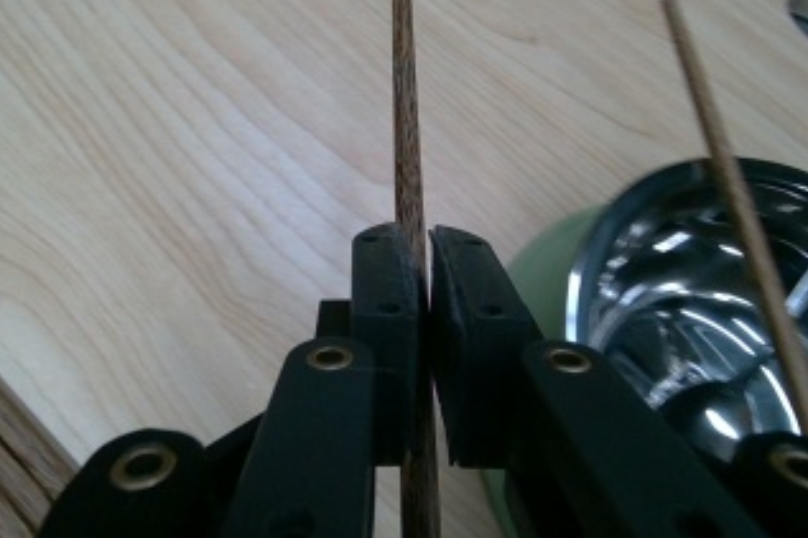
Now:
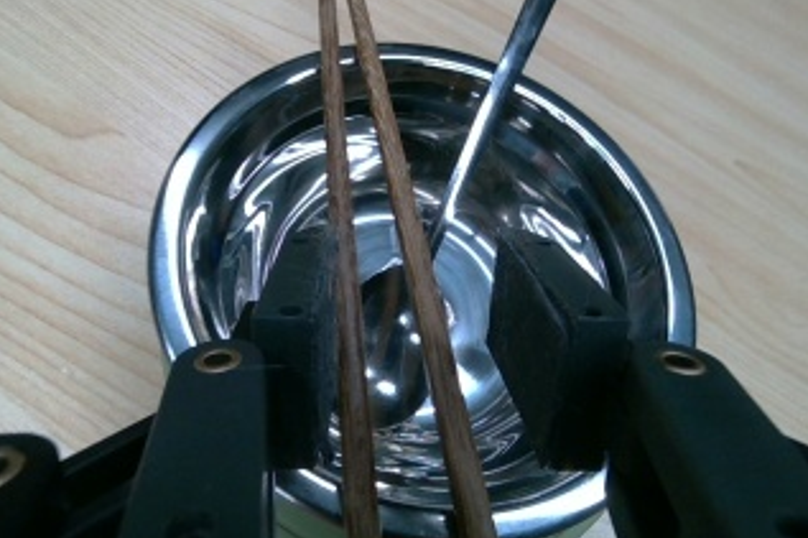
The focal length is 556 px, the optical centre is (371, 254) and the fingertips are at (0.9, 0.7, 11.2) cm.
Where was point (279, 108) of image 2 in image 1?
[659, 203]
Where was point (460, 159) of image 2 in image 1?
[795, 285]
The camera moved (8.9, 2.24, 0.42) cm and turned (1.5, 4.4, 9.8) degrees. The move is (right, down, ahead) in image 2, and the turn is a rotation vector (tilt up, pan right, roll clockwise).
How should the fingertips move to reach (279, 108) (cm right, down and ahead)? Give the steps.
Match in image 1: (659, 203)
Lens distortion: small
With the camera's turn undone = (659, 203) rotated by (-1.5, -4.4, -9.8) degrees = (595, 176)
Disparity in x = 595 - 279 = 316 px
Pixels from centre = 595 - 371 = 224 px
Depth = (focal length * move right - pixels from centre * move ahead) / disparity = (556 * 8.9 - 224 * 0.42) / 316 = (4948.4 - 94.08) / 316 = 4854.32 / 316 = 15.4 cm
Right of the camera = (x - centre x) * depth / focal length = (279 - 371) * 15.4 / 556 = -2.5 cm
Down from the camera = (y - centre y) * depth / focal length = (108 - 254) * 15.4 / 556 = -4.0 cm
Offset = (right, down, depth) - fingertips = (-2.5, -4.0, 15.4) - (0.9, 0.7, 11.2) = (-3.4, -4.7, 4.2) cm
Between the fingers? no
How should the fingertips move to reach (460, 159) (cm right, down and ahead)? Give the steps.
Match in image 1: (795, 285)
Lens distortion: small
With the camera's turn undone = (795, 285) rotated by (-1.5, -4.4, -9.8) degrees = (732, 232)
Disparity in x = 732 - 460 = 272 px
Pixels from centre = 732 - 371 = 361 px
Depth = (focal length * move right - pixels from centre * move ahead) / disparity = (556 * 8.9 - 361 * 0.42) / 272 = (4948.4 - 151.62) / 272 = 4796.78 / 272 = 17.6 cm
Right of the camera = (x - centre x) * depth / focal length = (460 - 371) * 17.6 / 556 = 2.8 cm
Down from the camera = (y - centre y) * depth / focal length = (159 - 254) * 17.6 / 556 = -3.0 cm
Offset = (right, down, depth) - fingertips = (2.8, -3.0, 17.6) - (0.9, 0.7, 11.2) = (1.9, -3.7, 6.4) cm
Between the fingers? no
